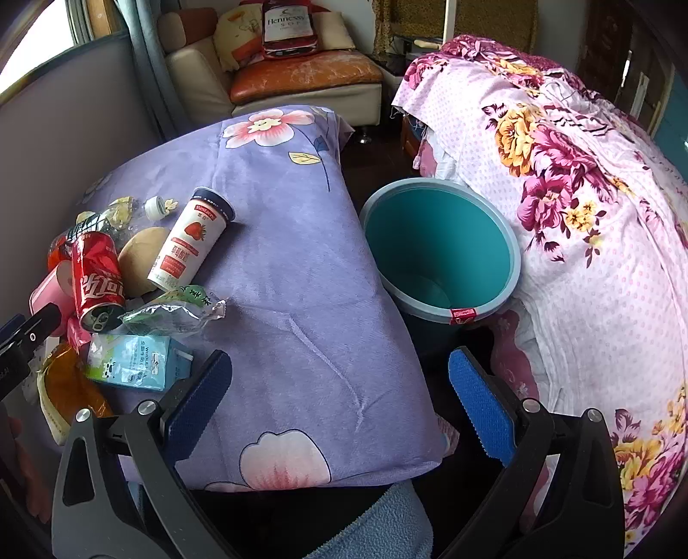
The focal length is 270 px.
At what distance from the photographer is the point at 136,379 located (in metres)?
0.16

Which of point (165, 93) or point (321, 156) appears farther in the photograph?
point (165, 93)

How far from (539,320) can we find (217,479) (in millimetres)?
467

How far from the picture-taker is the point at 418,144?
29.73 inches

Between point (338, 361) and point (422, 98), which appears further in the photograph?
point (422, 98)

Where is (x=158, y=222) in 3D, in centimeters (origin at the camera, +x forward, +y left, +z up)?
(30.2, 25.4, 7.7)

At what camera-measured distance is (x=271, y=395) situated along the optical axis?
0.19 meters

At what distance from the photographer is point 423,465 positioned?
180mm

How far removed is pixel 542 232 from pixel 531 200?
0.06 m

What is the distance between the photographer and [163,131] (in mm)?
807

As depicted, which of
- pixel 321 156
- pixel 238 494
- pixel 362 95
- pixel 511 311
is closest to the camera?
pixel 238 494

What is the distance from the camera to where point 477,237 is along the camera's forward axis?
403mm

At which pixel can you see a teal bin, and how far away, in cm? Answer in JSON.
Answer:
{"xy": [439, 245], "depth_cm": 48.0}

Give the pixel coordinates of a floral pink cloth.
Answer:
(581, 215)

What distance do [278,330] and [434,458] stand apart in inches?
6.96

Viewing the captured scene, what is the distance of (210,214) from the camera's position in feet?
0.79

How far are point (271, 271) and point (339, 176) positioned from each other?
6.23 inches

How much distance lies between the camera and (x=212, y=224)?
0.800 ft

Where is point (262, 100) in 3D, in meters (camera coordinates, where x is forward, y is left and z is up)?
(0.862, 0.315, 0.717)
